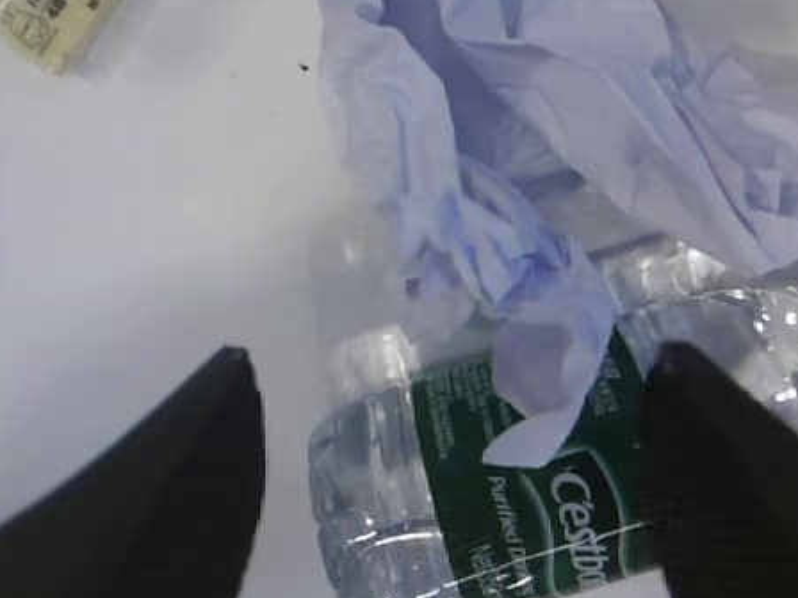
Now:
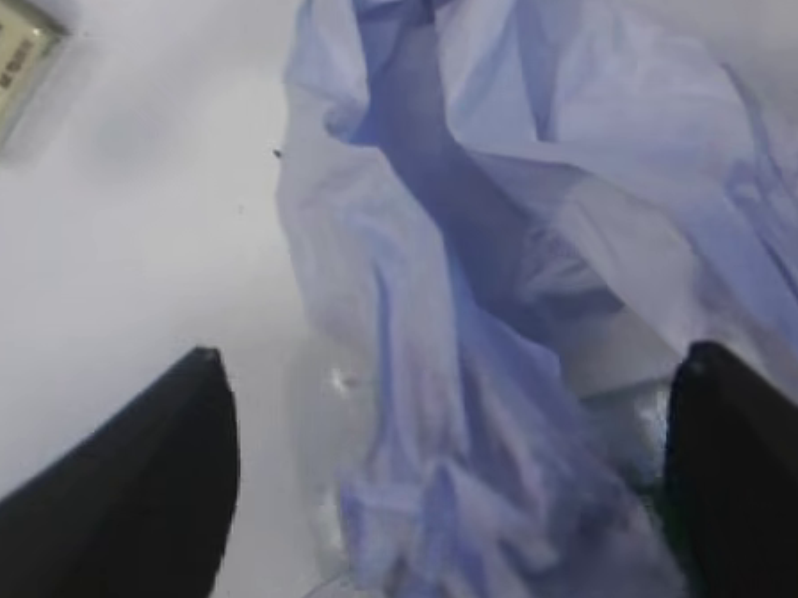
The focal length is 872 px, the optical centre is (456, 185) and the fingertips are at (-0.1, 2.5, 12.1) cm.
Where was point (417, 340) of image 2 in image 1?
[426, 148]
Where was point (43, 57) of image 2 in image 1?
out of view
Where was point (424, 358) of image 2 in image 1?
[431, 156]
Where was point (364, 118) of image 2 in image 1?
[381, 17]
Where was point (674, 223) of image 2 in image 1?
[611, 93]
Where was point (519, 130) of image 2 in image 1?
[494, 32]
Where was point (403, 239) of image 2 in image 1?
[415, 89]
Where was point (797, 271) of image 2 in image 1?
[704, 134]
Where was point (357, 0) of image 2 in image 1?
out of view
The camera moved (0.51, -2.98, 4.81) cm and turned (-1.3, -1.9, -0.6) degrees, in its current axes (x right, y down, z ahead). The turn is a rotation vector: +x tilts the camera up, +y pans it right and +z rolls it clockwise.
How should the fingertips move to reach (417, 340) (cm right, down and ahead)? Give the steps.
In image 1: (426, 148)
Lens distortion: small
Without the rotation = (426, 148) rotated by (1.3, 1.9, 0.6) degrees = (455, 128)
Parallax in y = 128 - 340 = -212 px
Pixels from centre = 128 - 185 = -57 px
Depth = (focal length × move down - pixels from centre × move ahead) / parallax = (872 × (-2.98) - (-57) × 4.81) / (-212) = (-2598.56 - (-274.17)) / (-212) = -2324.39 / (-212) = 11.0 cm
Right of the camera = (x - centre x) × depth / focal length = (417 - 456) × 11.0 / 872 = -0.5 cm
Down from the camera = (y - centre y) × depth / focal length = (340 - 185) × 11.0 / 872 = 2.0 cm
From the fingertips = (right, down, depth) - fingertips = (-0.5, 2.0, 11.0) - (-0.1, 2.5, 12.1) = (-0.4, -0.5, -1.1) cm
Is that point where the fingertips would close? yes
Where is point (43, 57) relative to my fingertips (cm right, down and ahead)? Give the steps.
In image 1: out of view, so can't triangulate
Depth by eye ≈ 16.7 cm
Right of the camera = (x - centre x) × depth / focal length = (43 - 456) × 16.7 / 872 = -7.9 cm
Down from the camera = (y - centre y) × depth / focal length = (57 - 185) × 16.7 / 872 = -2.5 cm
From the fingertips = (right, down, depth) - fingertips = (-7.9, -2.5, 16.7) - (-0.1, 2.5, 12.1) = (-7.8, -5.0, 4.6) cm
Is that point where the fingertips would close? no
